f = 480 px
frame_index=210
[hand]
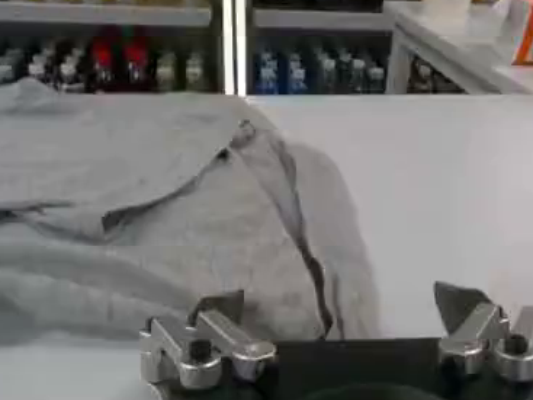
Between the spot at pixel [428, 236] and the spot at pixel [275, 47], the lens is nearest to the spot at pixel [428, 236].
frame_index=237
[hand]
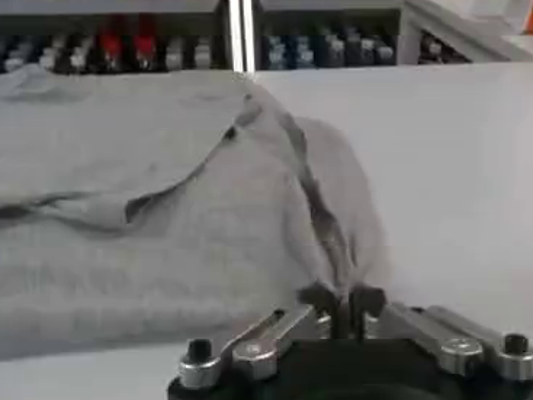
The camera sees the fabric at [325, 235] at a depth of 260 millimetres.
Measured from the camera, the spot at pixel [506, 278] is 231 millimetres away.
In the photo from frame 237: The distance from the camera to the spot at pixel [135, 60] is 1220 millimetres.
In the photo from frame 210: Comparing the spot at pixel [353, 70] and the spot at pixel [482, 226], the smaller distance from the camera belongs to the spot at pixel [482, 226].
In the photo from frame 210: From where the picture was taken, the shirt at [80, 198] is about 326 millimetres away.
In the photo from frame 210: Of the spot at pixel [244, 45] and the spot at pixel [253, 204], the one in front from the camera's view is the spot at pixel [253, 204].
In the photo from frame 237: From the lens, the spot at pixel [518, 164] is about 328 millimetres away.
